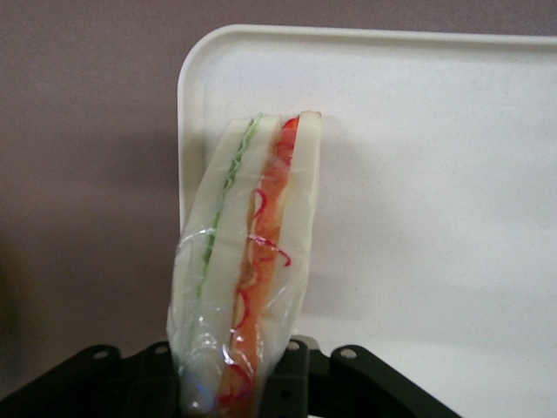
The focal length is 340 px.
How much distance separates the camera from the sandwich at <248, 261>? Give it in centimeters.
11.5
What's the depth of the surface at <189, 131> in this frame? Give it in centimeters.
19.3
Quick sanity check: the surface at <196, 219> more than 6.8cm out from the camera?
yes
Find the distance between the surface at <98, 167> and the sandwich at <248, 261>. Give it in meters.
0.148
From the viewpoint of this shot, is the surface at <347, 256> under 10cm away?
no
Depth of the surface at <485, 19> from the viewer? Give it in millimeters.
158
